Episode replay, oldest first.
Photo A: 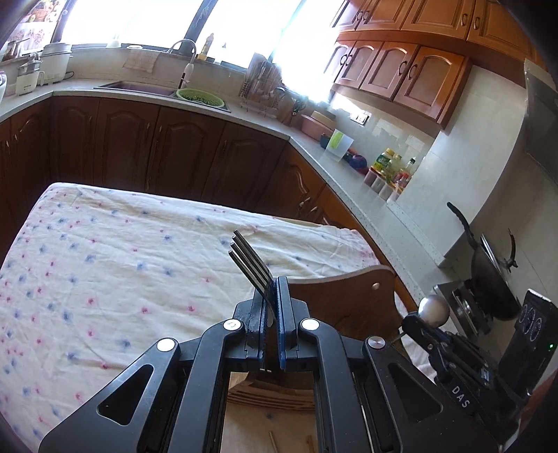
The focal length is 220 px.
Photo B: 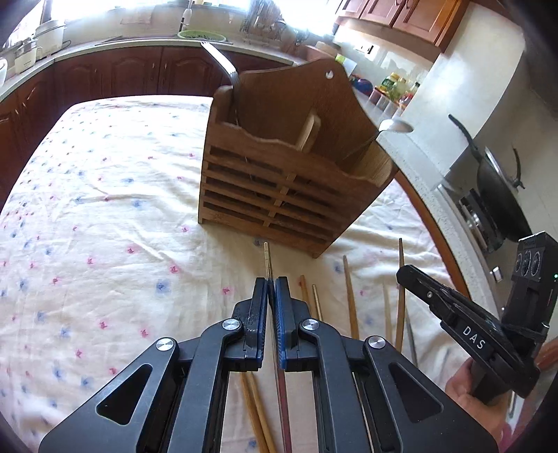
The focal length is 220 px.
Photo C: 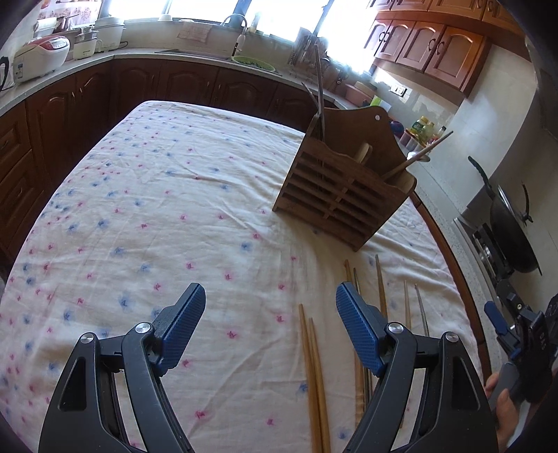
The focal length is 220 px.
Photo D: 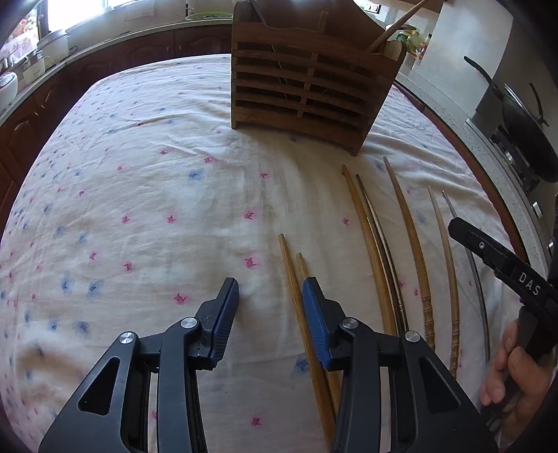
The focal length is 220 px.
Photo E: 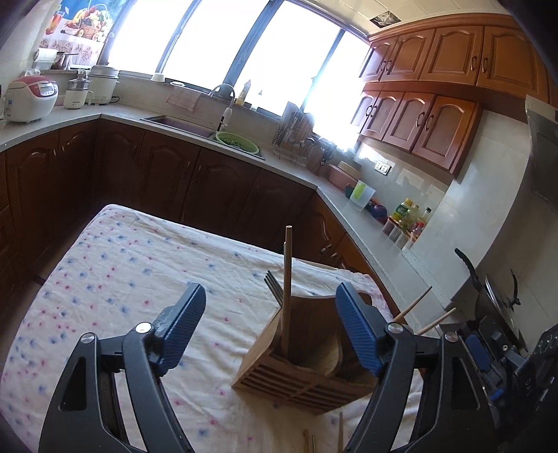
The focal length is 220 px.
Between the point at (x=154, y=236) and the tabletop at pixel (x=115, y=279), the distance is 140 mm.
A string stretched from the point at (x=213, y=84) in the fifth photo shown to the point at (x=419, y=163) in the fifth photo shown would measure 1627 mm.
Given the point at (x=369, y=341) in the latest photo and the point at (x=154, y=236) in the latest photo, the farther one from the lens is the point at (x=154, y=236) in the latest photo.
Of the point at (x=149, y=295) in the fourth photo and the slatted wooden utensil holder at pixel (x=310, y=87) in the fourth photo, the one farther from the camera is the slatted wooden utensil holder at pixel (x=310, y=87) in the fourth photo.
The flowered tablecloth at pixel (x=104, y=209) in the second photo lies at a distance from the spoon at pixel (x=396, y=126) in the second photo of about 306 mm.
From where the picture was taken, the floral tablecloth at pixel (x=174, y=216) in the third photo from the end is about 226 mm away.
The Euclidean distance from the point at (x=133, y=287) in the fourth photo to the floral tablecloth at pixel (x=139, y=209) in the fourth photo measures 60 mm.
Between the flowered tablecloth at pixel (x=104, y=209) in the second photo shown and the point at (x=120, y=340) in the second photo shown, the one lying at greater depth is the flowered tablecloth at pixel (x=104, y=209) in the second photo shown.
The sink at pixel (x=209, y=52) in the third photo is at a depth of 1158 mm.
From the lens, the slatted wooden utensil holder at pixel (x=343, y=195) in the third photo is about 246 mm away.
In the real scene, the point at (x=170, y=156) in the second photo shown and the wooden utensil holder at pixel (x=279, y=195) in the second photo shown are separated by 178 mm, point to point.
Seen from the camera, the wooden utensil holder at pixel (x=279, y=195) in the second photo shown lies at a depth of 175 mm.
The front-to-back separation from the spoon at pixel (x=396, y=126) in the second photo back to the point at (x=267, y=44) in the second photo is 904 mm.
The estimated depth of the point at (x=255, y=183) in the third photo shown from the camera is 317 mm.
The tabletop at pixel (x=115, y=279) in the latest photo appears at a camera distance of 271 mm.
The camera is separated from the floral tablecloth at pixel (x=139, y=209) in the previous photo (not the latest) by 142 mm.
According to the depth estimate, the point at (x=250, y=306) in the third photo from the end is 191 mm from the camera.
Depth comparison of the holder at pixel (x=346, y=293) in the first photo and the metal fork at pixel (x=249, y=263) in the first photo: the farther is the holder.
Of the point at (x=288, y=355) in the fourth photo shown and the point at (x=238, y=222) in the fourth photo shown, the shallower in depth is the point at (x=288, y=355) in the fourth photo shown.
